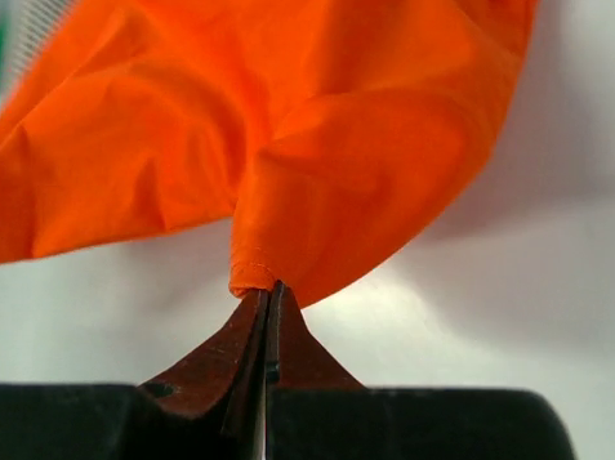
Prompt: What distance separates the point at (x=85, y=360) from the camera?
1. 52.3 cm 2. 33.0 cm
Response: 1. 52.3 cm

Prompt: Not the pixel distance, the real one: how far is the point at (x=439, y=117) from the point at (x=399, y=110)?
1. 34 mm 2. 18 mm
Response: 2. 18 mm

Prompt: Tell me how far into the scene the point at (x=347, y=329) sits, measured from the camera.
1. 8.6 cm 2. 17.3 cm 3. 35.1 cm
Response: 3. 35.1 cm

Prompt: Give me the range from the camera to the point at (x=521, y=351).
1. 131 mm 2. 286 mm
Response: 2. 286 mm

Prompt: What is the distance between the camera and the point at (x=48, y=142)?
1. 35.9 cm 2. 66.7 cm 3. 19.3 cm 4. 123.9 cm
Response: 1. 35.9 cm

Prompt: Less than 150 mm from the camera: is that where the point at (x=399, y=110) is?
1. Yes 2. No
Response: 2. No

